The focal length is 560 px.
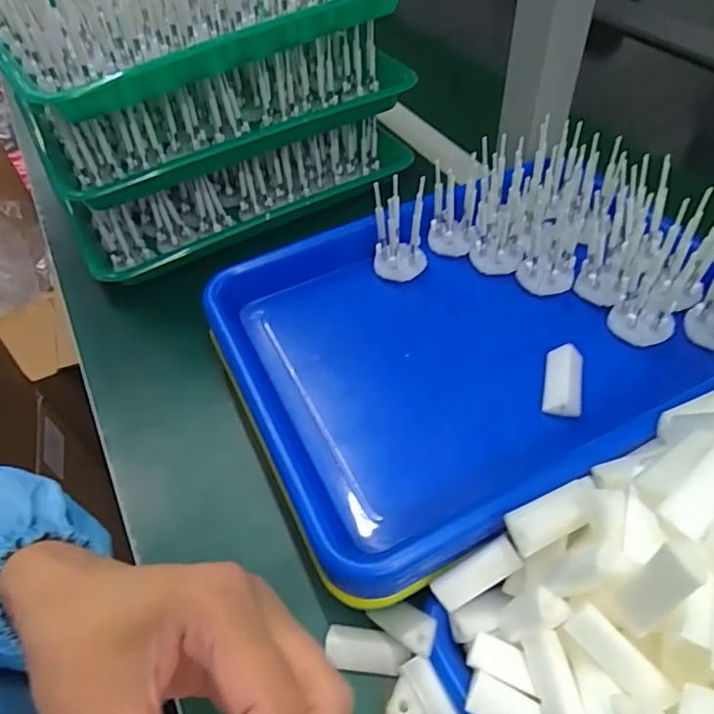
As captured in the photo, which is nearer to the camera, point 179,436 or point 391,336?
point 391,336

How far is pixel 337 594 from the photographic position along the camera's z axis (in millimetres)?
288

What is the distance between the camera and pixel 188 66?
0.399m

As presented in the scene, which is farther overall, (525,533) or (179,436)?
(179,436)

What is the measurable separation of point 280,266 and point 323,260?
0.034 m

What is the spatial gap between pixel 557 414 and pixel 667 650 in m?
0.134

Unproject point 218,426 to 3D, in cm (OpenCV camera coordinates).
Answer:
(-16.9, 8.5, 68.2)

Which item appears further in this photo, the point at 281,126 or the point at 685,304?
the point at 281,126

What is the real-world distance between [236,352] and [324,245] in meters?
0.115

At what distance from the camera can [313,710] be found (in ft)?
0.539

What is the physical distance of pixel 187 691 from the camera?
21.1 centimetres

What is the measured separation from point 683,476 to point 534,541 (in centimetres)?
6.9

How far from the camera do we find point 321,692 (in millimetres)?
168

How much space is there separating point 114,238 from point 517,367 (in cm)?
38.4

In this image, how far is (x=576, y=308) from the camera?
0.390 meters

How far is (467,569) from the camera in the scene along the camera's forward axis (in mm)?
280

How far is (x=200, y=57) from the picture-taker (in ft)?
1.295

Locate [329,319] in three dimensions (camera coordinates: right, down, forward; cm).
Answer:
(-2.0, -2.7, 40.6)

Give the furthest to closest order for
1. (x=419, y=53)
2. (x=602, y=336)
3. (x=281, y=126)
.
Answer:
(x=419, y=53) → (x=281, y=126) → (x=602, y=336)

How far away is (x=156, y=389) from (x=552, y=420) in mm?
474

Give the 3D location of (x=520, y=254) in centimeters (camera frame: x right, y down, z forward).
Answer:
(12.1, -7.6, 41.4)

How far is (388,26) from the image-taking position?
1.155 m

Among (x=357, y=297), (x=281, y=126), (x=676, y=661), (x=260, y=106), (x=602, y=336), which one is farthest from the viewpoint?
(x=260, y=106)
